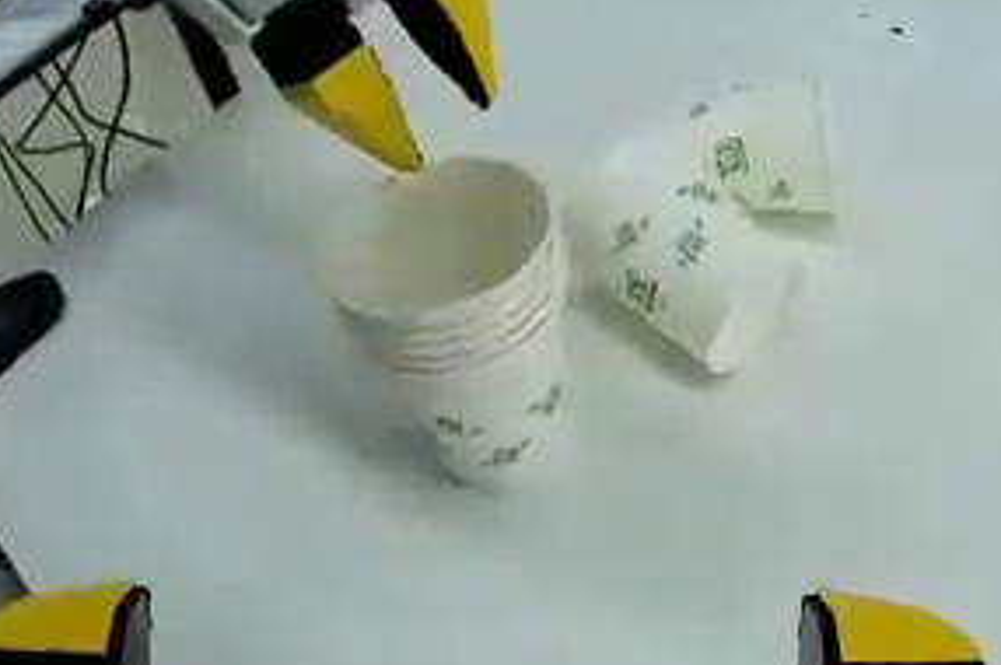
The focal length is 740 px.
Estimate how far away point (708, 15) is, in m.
0.54
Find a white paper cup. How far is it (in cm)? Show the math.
Pixel: (656, 236)
Edge pixels: (598, 175), (765, 335)
Size in pixels = √((765 − 598)² + (335 − 175)²) = 231 px
Physical size ≈ 9.3 cm
Distance from the camera = focal length × physical size ÷ size in pixels = 740 × 9.3 ÷ 231 = 29.8 cm
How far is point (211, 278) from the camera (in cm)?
42.4
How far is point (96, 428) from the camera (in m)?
0.34
